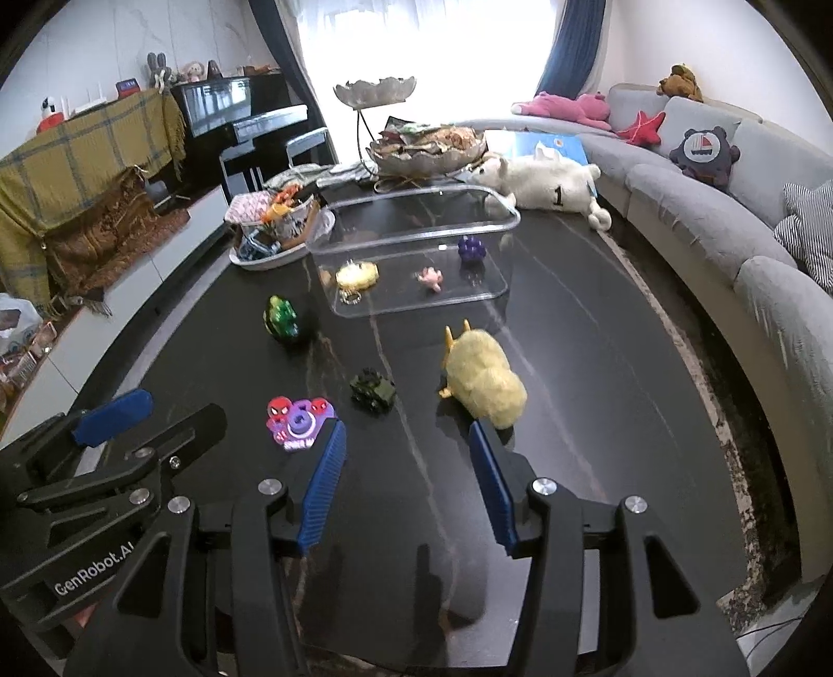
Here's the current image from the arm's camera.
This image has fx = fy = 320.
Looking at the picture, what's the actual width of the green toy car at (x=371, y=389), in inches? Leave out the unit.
1.6

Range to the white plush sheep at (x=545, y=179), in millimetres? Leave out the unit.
511

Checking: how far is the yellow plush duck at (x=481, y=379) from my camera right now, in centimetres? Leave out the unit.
22.7

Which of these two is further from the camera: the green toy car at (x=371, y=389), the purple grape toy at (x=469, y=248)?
purple grape toy

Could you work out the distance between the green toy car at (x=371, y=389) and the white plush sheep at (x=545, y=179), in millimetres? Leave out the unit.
514

